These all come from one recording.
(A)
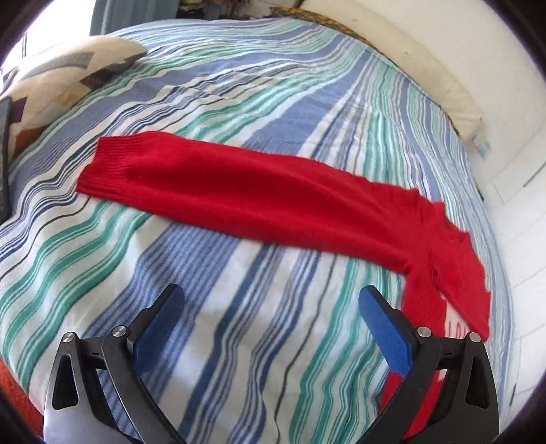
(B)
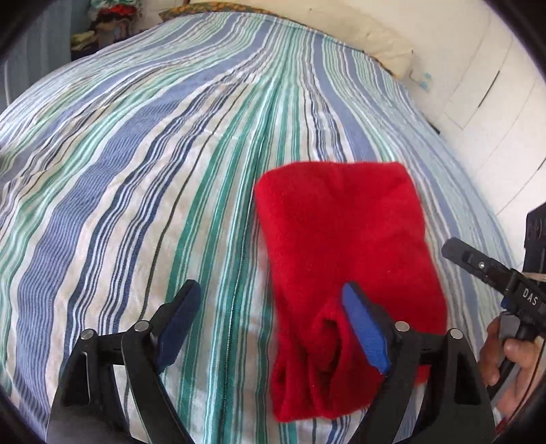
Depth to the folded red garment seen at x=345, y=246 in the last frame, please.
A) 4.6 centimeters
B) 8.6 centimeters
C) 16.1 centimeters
C)
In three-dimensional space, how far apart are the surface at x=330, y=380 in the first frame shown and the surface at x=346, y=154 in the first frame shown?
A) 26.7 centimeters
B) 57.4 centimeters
A)
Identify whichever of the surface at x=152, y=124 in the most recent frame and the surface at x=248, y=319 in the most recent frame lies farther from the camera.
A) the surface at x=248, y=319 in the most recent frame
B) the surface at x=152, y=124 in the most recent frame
B)
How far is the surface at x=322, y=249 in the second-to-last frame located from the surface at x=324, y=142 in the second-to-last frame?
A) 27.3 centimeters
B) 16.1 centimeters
B)
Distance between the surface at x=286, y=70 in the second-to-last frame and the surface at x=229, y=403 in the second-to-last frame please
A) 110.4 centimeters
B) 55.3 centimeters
B)
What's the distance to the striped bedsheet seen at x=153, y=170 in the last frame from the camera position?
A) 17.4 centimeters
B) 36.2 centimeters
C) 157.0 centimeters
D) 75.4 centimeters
A)
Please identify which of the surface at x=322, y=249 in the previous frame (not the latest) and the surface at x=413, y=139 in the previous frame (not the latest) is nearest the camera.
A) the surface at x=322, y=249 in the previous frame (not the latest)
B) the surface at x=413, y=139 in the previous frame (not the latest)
A)
